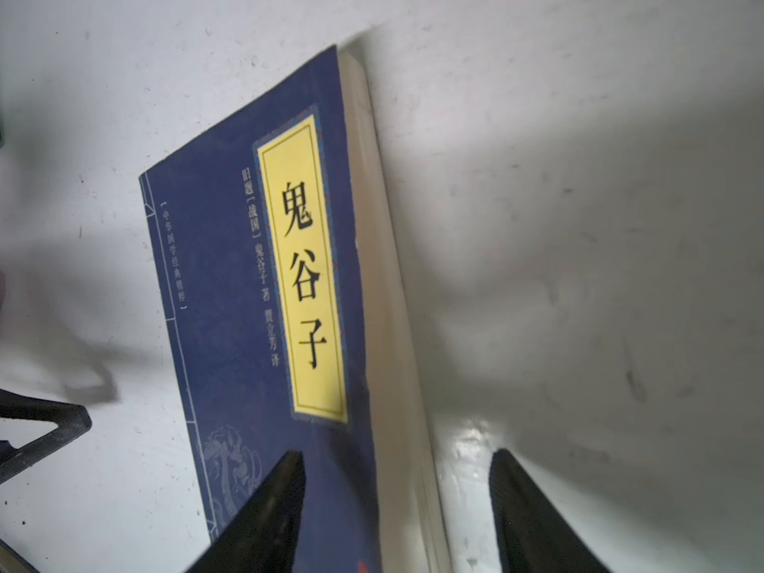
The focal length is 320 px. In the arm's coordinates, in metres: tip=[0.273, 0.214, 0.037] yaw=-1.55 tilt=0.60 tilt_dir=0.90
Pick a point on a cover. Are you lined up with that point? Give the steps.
Cover: at (249, 277)
Going straight down, the gripper lands at: (393, 466)
Gap right in the image ≈ -0.069 m
Gap up in the image ≈ 0.048 m
Image right, in the arm's axes = (cos(yaw), sin(yaw)) = (cos(-1.55), sin(-1.55)) = (0.021, -1.000)
Image up, in the arm's axes = (-sin(yaw), cos(yaw)) = (1.000, 0.021)
Move = gap right × image right + gap up × image up = -0.069 × (0.021, -1.000) + 0.048 × (1.000, 0.021) = (0.047, 0.070) m
New position = tip + move = (0.273, 0.214) + (0.047, 0.070) = (0.320, 0.284) m
Distance to move = √(0.047² + 0.070²) = 0.084 m
Lined up (within 0.02 m)? 0.084 ≥ 0.02, so no
